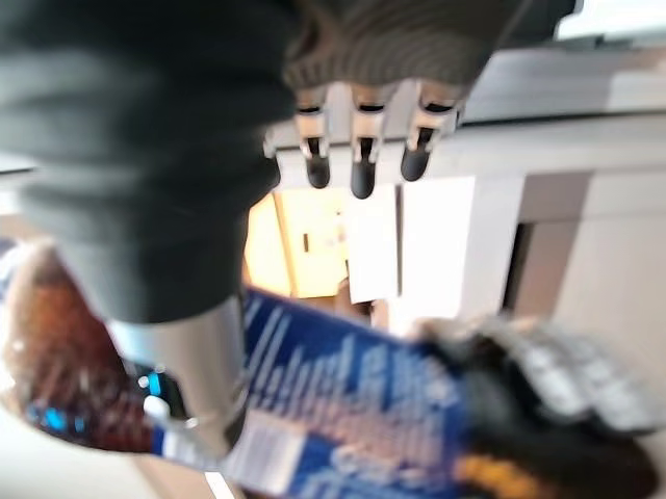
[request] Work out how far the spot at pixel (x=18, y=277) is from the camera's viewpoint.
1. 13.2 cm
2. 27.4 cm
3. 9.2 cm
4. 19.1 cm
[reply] 3
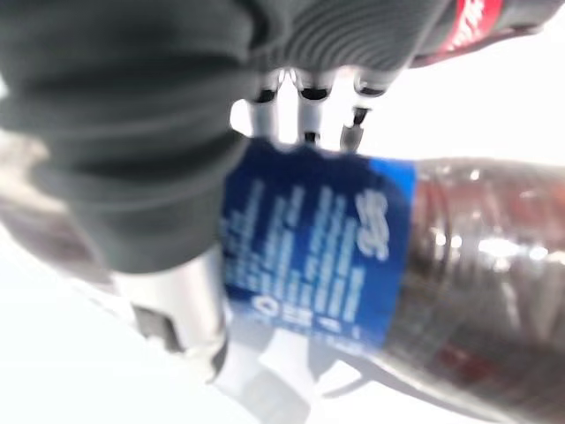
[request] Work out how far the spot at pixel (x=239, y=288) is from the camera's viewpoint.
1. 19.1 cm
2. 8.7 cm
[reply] 2
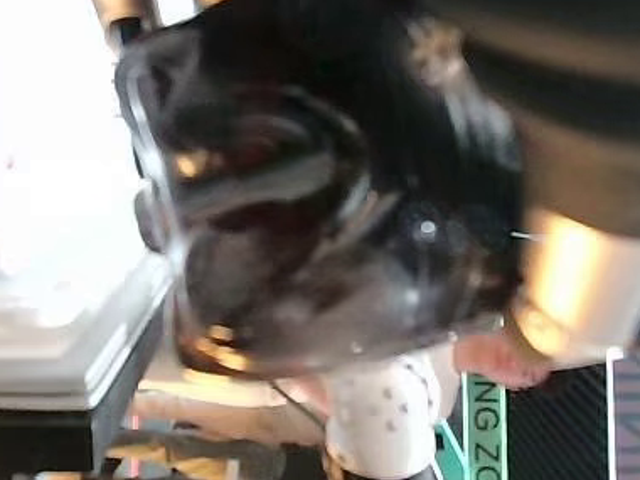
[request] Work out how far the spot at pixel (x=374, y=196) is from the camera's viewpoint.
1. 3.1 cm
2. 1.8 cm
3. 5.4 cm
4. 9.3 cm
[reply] 4
